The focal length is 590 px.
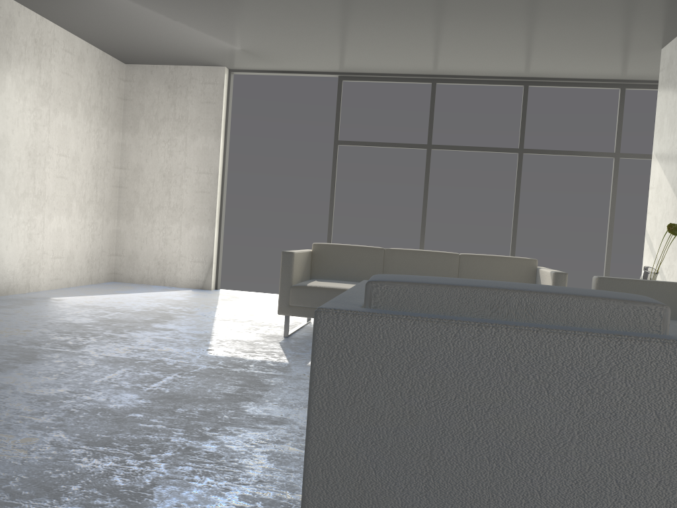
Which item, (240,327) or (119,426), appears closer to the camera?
(119,426)

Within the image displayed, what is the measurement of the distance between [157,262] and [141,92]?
195cm

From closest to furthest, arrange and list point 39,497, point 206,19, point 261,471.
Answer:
point 39,497 → point 261,471 → point 206,19

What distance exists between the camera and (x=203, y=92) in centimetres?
656

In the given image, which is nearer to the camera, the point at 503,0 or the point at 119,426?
the point at 119,426

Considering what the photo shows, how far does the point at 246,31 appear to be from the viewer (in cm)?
529

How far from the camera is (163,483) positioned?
5.43 feet

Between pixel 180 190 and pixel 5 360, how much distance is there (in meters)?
3.95

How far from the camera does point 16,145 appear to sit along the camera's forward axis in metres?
5.07

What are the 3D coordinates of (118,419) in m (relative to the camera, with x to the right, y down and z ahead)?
(-0.81, 0.61, 2.16)

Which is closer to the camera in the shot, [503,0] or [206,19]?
[503,0]

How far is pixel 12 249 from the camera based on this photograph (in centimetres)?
513

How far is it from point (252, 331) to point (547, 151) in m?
3.80

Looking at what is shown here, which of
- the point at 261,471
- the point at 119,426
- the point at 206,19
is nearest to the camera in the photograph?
the point at 261,471

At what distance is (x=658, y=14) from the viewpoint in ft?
14.1

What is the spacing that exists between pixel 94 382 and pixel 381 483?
1912mm

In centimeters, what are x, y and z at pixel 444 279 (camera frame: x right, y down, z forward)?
(22, 5, 121)

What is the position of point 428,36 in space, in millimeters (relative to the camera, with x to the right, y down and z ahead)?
(785, -1890, 5101)

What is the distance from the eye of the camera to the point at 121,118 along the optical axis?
6.71 m

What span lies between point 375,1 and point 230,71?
2.67m

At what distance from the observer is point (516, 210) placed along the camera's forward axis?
20.4 feet

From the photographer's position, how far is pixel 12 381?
2535mm

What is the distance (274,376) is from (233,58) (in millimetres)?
4270
